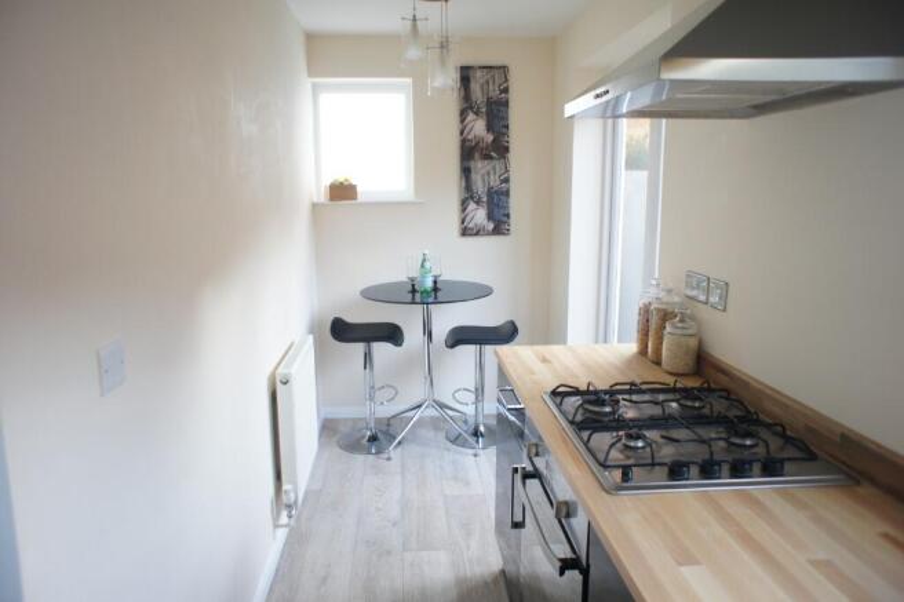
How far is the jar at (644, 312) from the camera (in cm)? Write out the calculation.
Edges: (657, 277), (638, 353)
True span ≈ 26.8 cm
Span in the image = √((657 − 638)² + (353 − 277)²) = 78 px
Focal length ≈ 600 px
Depth = focal length × true span / span in the image = 600 × 26.8 / 78 = 206.2 cm
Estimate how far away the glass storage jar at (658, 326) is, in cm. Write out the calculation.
Edges: (671, 287), (647, 357)
True span ≈ 24.1 cm
Span in the image = √((671 − 647)² + (357 − 287)²) = 74 px
Depth = focal length × true span / span in the image = 600 × 24.1 / 74 = 195.4 cm
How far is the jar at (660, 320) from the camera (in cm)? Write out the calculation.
Edges: (672, 288), (647, 357)
True span ≈ 24.1 cm
Span in the image = √((672 − 647)² + (357 − 288)²) = 73 px
Depth = focal length × true span / span in the image = 600 × 24.1 / 73 = 198.1 cm
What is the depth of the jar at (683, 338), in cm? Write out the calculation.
Edges: (684, 309), (678, 375)
True span ≈ 20.7 cm
Span in the image = √((684 − 678)² + (375 − 309)²) = 66 px
Depth = focal length × true span / span in the image = 600 × 20.7 / 66 = 188.2 cm
